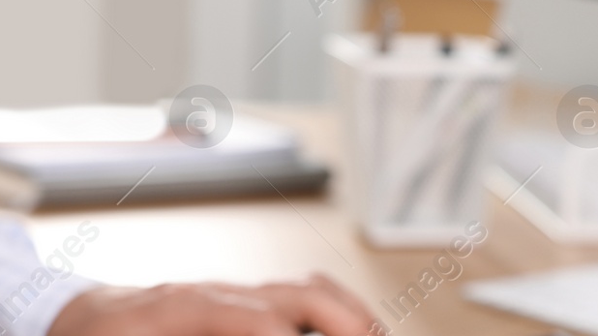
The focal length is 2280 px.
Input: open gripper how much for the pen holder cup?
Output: ~8 cm
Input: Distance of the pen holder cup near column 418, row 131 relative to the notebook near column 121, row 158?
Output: ~18 cm
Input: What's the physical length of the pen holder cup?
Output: ~11 cm
